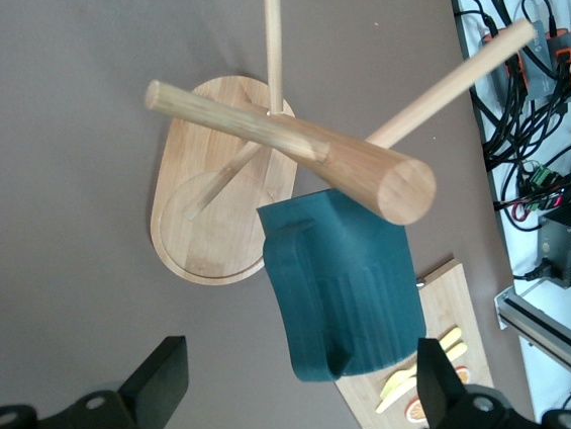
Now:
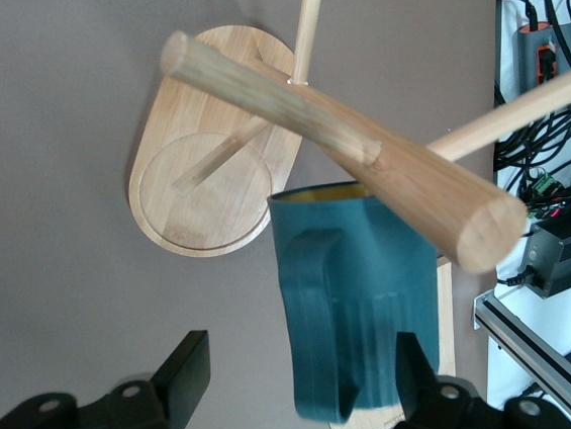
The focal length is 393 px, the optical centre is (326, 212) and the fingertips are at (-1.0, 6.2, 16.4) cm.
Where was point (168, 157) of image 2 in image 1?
[181, 197]
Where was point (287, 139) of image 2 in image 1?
[284, 166]
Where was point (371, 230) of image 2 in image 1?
[337, 216]
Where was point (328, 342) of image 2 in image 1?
[311, 309]
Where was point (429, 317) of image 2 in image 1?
[402, 287]
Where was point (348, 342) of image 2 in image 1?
[335, 315]
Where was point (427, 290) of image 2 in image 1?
[398, 265]
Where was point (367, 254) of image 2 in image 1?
[337, 237]
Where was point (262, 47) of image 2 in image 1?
[249, 91]
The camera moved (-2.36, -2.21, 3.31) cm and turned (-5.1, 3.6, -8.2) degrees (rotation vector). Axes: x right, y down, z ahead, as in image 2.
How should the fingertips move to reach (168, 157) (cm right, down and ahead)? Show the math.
In image 1: (181, 197)
Lens distortion: small
With the camera's turn undone = (181, 197) rotated by (5.1, -3.6, 8.2) degrees = (157, 138)
Parallax in y = 138 - 157 = -19 px
Pixels from centre = 138 - 212 = -74 px
Depth = (focal length * move down - pixels from centre * move ahead) / parallax = (393 * (-2.21) - (-74) * 3.31) / (-19) = (-868.53 - (-244.94)) / (-19) = -623.59 / (-19) = 32.8 cm
Right of the camera ≈ -13.3 cm
Down from the camera ≈ -4.7 cm
From the fingertips = (right, down, depth) - fingertips = (-13.3, -4.7, 32.8) - (-1.0, 6.2, 16.4) = (-12.3, -10.9, 16.4) cm
Between the fingers? no
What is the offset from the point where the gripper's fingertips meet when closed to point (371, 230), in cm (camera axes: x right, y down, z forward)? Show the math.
In image 1: (337, 216)
Lens distortion: small
With the camera's turn undone = (337, 216) rotated by (5.1, -3.6, 8.2) degrees = (314, 181)
Parallax in x = 314 - 371 = -57 px
Pixels from centre = 314 - 326 = -12 px
Depth = (focal length * move right - pixels from centre * move ahead) / parallax = (393 * (-2.36) - (-12) * 3.31) / (-57) = (-927.48 - (-39.72)) / (-57) = -887.76 / (-57) = 15.6 cm
Right of the camera = (x - centre x) * depth / focal length = (371 - 326) * 15.6 / 393 = 1.8 cm
Down from the camera = (y - centre y) * depth / focal length = (230 - 212) * 15.6 / 393 = 0.7 cm
From the fingertips = (right, down, depth) - fingertips = (1.8, 0.7, 15.6) - (-1.0, 6.2, 16.4) = (2.8, -5.5, -0.8) cm
Between the fingers? no
